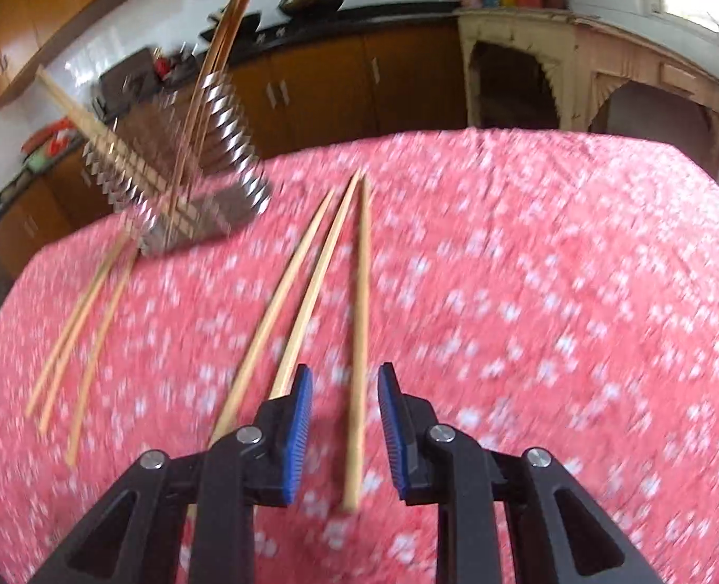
Pixel 123,95 and pixel 433,555 differ in depth, and the closer of them is pixel 433,555.
The z-distance from the camera to pixel 311,511 is 11 centimeters.
From the viewpoint of this photo, pixel 362,487 is 12 centimeters away.
